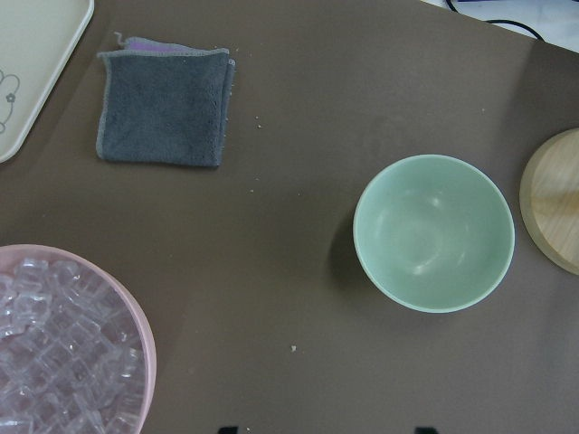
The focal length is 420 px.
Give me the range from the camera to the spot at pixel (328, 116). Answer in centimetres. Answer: 42.7
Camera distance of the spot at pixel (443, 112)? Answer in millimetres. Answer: 426
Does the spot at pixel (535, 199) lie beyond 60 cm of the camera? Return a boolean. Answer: false
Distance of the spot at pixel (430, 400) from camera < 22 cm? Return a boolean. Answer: false
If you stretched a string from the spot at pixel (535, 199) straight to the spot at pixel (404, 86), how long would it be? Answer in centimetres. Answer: 16.8
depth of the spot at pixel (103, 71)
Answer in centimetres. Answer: 43.7
